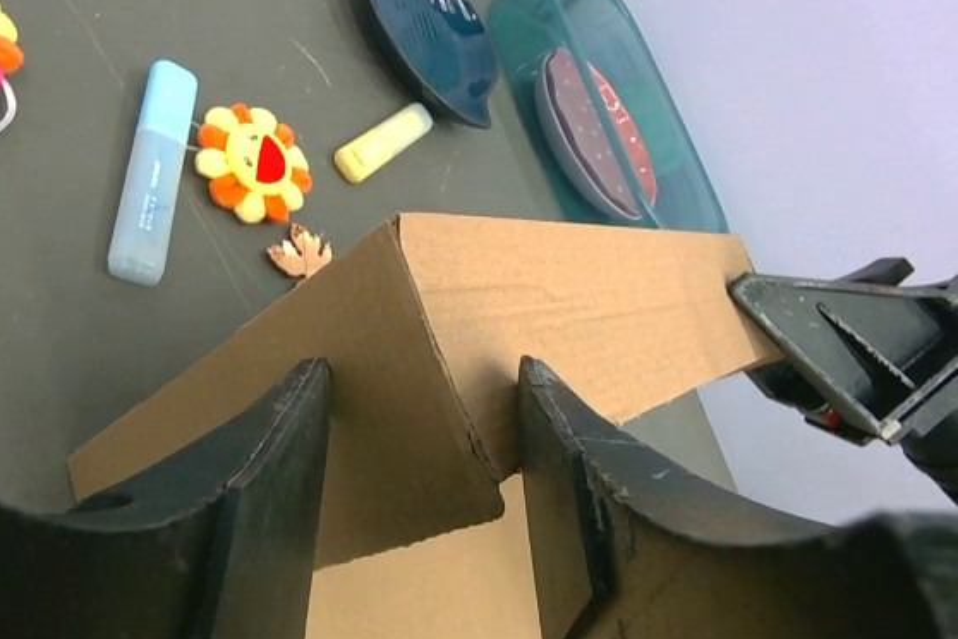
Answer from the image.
1. To drop the blue marker @ <151, 189> out of the shot soonest, which way should the camera pan, left or right?
(A) left
(B) right
B
2. If the blue marker @ <151, 189> were shoved straight away from the yellow marker @ <371, 150>, which way would it slide in the camera's view, left or right?
(A) left
(B) right
A
